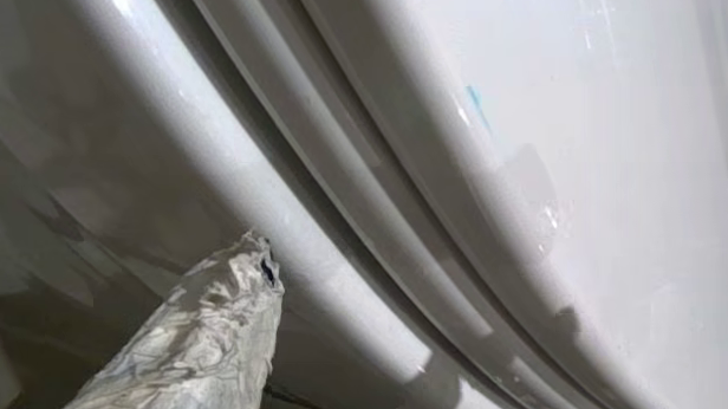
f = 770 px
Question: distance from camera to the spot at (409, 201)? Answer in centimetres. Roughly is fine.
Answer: 15

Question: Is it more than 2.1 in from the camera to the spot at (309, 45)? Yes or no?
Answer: Yes

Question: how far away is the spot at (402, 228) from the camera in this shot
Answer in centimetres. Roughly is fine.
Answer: 15

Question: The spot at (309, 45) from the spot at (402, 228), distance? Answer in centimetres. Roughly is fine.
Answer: 4

